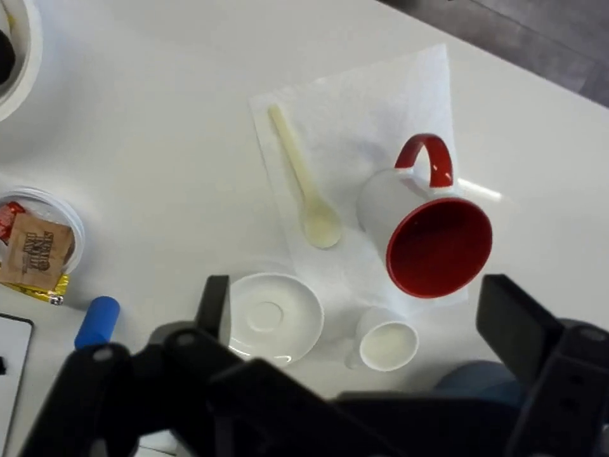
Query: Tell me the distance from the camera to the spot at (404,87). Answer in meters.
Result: Approximately 0.427 metres.
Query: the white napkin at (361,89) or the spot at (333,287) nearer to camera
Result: The white napkin at (361,89).
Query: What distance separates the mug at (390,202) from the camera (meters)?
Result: Approximately 0.397 metres.
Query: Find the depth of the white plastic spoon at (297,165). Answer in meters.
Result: Approximately 0.433 metres.
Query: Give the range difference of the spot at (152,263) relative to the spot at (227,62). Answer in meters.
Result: Approximately 0.061 metres.
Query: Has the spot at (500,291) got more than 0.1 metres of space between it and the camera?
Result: Yes.
